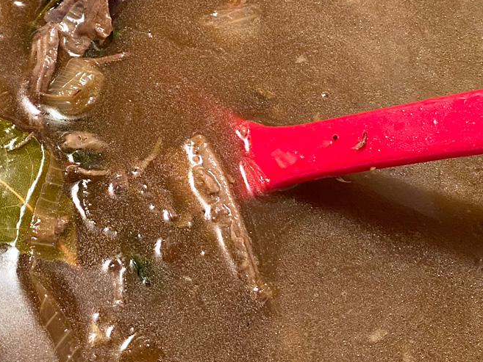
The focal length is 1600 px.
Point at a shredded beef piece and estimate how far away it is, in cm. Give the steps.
Position in the image: (223, 213)
Opposite edges: (190, 136), (262, 299)
Apparent span = sqrt((262 - 190)^2 + (299 - 136)^2) = 178 px
Actual span: about 4.4 cm
Depth = focal length * actual span / apparent span = 1600 * 4.4 / 178 = 39.6 cm
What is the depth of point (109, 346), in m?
0.38
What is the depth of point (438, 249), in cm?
39.0
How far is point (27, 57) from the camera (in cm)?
41.6
